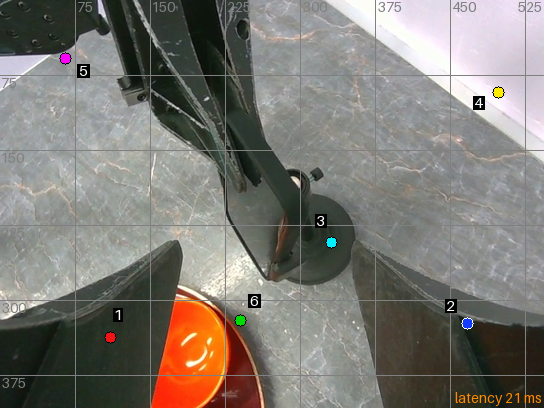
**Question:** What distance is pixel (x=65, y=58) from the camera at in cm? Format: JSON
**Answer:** {"result_cm": 62.4}

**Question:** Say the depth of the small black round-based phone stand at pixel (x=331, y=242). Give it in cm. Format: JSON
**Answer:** {"result_cm": 39.4}

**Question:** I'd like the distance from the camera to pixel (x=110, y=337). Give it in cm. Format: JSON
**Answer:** {"result_cm": 8.4}

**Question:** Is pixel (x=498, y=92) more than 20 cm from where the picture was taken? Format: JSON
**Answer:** {"result": true}

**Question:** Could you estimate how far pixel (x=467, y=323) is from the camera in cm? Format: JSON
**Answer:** {"result_cm": 6.4}

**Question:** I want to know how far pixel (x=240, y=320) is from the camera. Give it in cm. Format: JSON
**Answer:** {"result_cm": 39.5}

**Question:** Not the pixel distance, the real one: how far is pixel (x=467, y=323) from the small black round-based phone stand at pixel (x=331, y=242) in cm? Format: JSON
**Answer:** {"result_cm": 33.2}

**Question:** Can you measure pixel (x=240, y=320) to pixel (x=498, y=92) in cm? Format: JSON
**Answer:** {"result_cm": 43.2}

